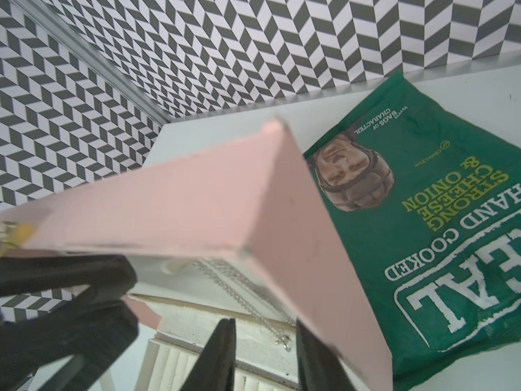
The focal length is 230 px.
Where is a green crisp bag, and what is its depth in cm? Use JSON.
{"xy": [443, 225], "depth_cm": 20.8}
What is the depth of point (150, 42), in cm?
42.5
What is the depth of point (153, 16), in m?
0.372
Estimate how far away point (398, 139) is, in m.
0.273
